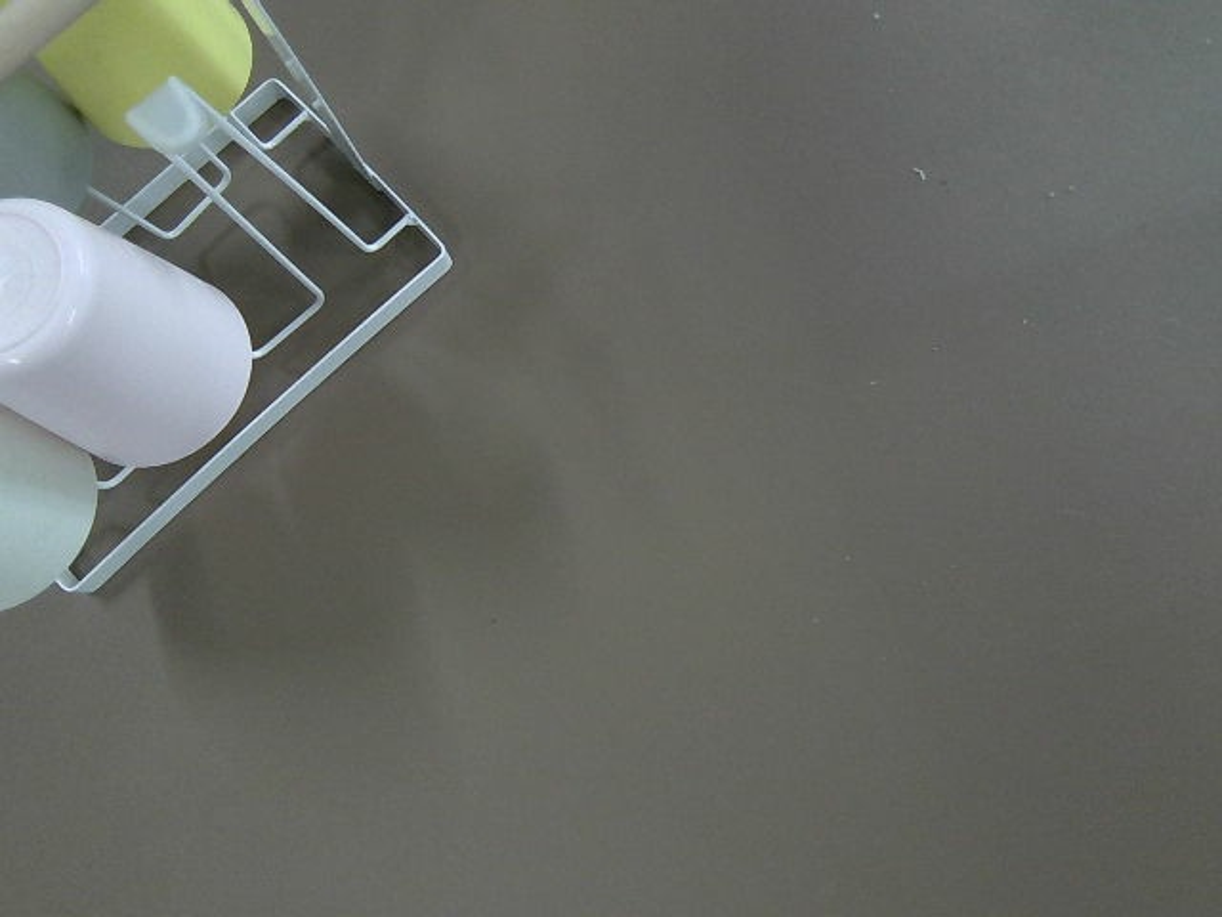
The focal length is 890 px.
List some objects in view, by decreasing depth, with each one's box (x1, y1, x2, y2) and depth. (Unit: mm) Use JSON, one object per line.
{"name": "yellow cup", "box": [38, 0, 252, 147], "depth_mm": 318}
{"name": "white cup", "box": [0, 407, 97, 609], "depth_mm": 304}
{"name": "white cup", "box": [0, 201, 252, 466], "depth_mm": 275}
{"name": "white wire cup rack", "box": [57, 0, 453, 592], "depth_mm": 267}

